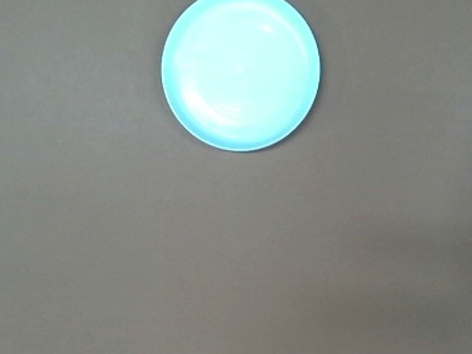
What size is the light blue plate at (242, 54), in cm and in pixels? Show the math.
Actual size ≈ 18.6 cm
Opposite edges: (184, 126), (298, 11)
Size in pixels = √((298 - 184)² + (126 - 11)²) = 162 px
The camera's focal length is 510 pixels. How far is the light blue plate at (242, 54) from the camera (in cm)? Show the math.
Distance from the camera = focal length · actual size / size in pixels = 510 · 18.6 / 162 = 58.6 cm
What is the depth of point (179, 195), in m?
0.631
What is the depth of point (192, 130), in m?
0.604
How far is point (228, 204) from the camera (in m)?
0.631
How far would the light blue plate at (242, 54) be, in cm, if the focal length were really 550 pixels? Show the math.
Distance from the camera = focal length · actual size / size in pixels = 550 · 18.6 / 162 = 63.1 cm
